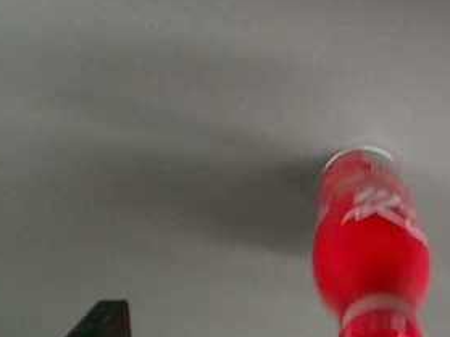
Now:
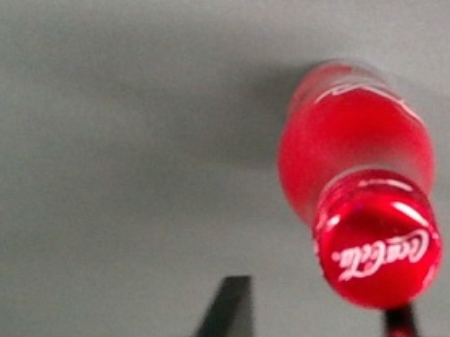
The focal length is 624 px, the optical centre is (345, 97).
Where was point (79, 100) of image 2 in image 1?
[138, 178]
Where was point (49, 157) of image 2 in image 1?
[109, 226]
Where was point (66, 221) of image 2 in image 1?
[121, 281]
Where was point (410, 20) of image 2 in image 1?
[421, 116]
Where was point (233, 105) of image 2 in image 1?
[269, 185]
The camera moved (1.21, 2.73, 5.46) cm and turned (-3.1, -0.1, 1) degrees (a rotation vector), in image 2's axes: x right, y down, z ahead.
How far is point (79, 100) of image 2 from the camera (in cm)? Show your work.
Same point in image 1: (138, 178)
Lens distortion: small
Corrected for the turn = (138, 178) rotated by (3.1, 0.1, -1) degrees = (142, 147)
Disparity in x = 142 - 79 = 63 px
Pixels from centre = 142 - 345 = -203 px
Depth = (focal length * move right - pixels from centre * move ahead) / disparity = (624 * 1.21 - (-203) * 5.46) / 63 = (755.04 - (-1108.38)) / 63 = 1863.42 / 63 = 29.6 cm
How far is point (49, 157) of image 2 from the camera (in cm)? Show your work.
Same point in image 1: (109, 226)
Lens distortion: small
Corrected for the turn = (109, 226) rotated by (3.1, 0.1, -1) degrees = (115, 195)
Disparity in x = 115 - 49 = 66 px
Pixels from centre = 115 - 345 = -230 px
Depth = (focal length * move right - pixels from centre * move ahead) / disparity = (624 * 1.21 - (-230) * 5.46) / 66 = (755.04 - (-1255.8)) / 66 = 2010.84 / 66 = 30.5 cm
